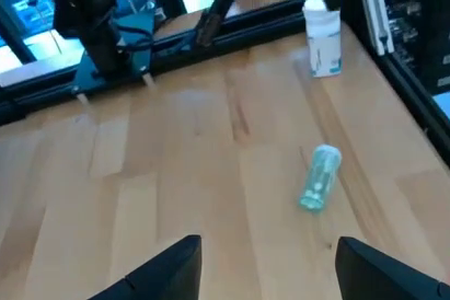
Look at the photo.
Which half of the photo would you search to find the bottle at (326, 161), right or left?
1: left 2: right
2
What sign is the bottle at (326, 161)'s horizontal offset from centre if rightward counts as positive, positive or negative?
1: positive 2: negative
1
